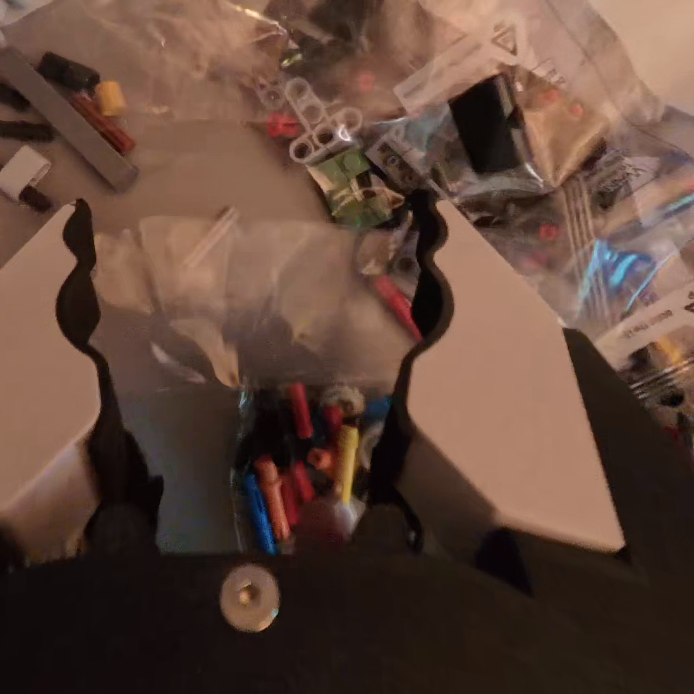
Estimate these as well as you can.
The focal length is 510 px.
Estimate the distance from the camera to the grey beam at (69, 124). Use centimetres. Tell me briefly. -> 12.9 cm.
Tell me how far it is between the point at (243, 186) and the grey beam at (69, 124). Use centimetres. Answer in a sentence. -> It comes to 5.5 cm.
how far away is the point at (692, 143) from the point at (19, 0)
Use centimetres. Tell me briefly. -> About 19.1 cm, straight-line.
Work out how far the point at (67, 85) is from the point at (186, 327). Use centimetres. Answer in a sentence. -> That's roughly 8.3 cm.
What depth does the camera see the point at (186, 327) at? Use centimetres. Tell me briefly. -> 15.1 cm.
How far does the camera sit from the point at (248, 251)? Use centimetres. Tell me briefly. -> Depth: 15.2 cm.
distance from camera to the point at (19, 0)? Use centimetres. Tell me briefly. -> Close to 12.1 cm.
